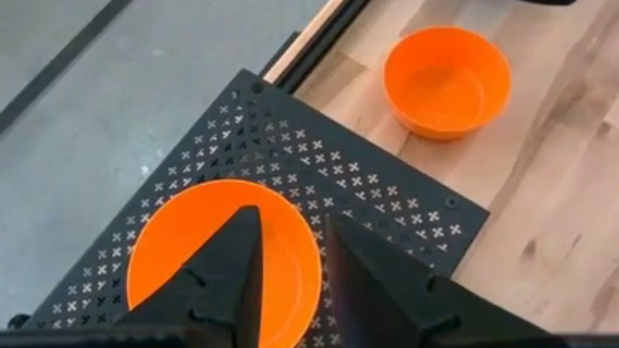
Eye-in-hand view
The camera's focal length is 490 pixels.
Would you say the spot at pixel x=204, y=283 or the spot at pixel x=470, y=139 is farther from the camera?
the spot at pixel x=470, y=139

Straight-line distance, the spot at pixel x=204, y=283 to the spot at pixel x=413, y=169?
about 299 mm

What depth would a depth sensor at the camera report for the spot at pixel x=290, y=244?
about 299 mm

